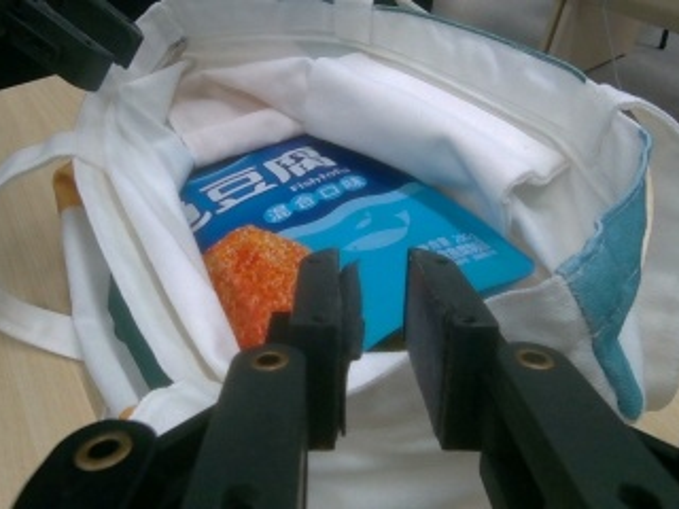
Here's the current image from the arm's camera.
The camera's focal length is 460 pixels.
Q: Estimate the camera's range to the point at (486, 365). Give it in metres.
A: Around 0.075 m
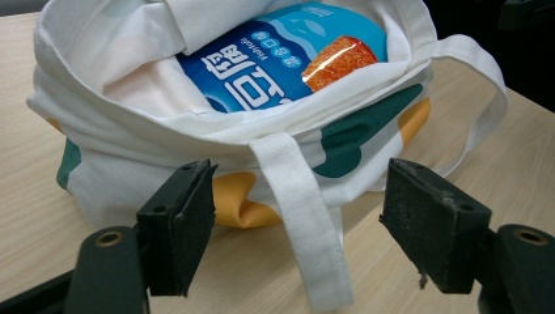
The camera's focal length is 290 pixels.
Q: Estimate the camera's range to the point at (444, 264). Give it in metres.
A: Around 0.072 m
